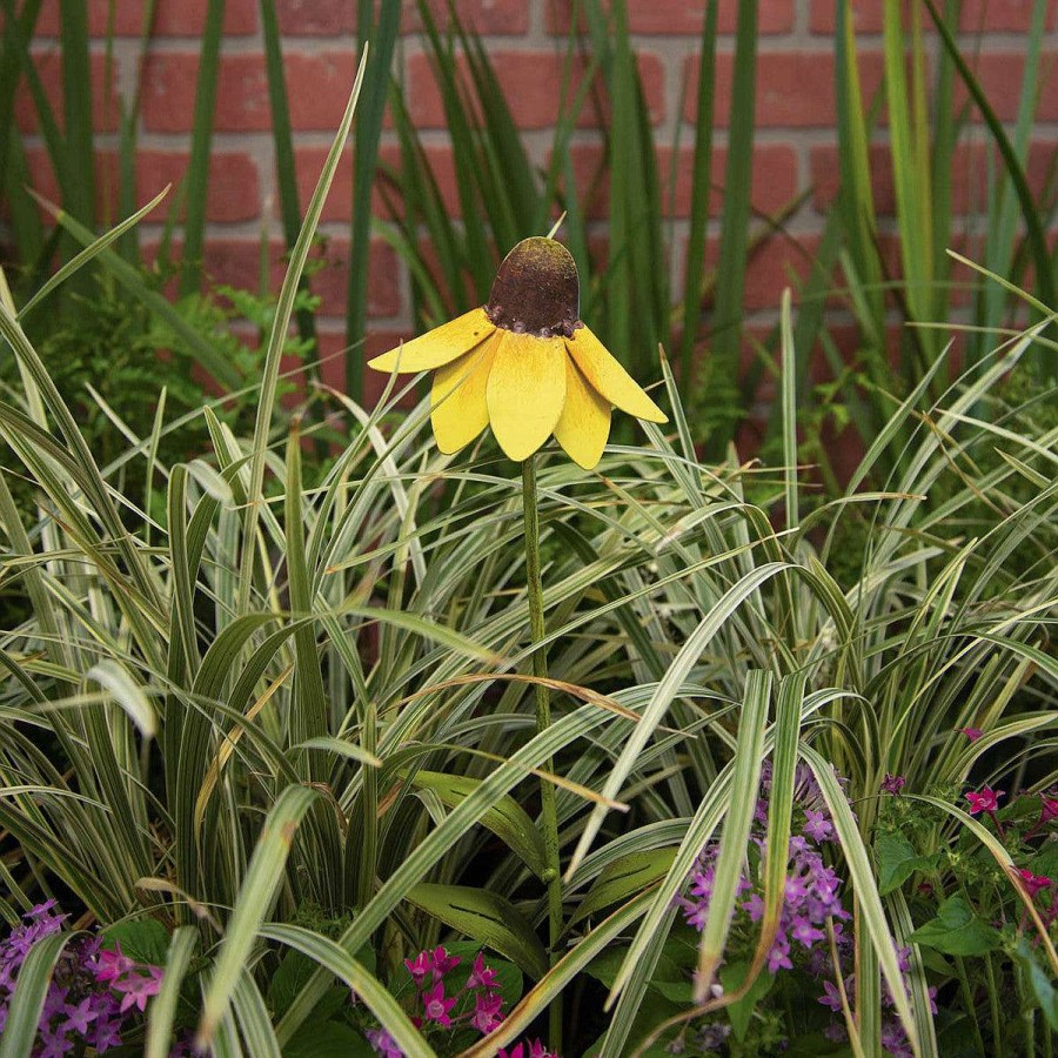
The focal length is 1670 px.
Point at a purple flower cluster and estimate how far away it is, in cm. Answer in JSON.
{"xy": [799, 877], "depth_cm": 77.4}
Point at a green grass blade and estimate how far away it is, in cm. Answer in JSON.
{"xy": [254, 904], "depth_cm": 67.7}
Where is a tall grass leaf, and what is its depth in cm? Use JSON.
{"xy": [282, 333], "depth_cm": 82.5}
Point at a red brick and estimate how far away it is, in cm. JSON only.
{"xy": [526, 87], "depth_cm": 149.8}
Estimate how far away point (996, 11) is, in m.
1.52
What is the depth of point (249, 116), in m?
1.49
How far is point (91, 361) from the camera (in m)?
1.21
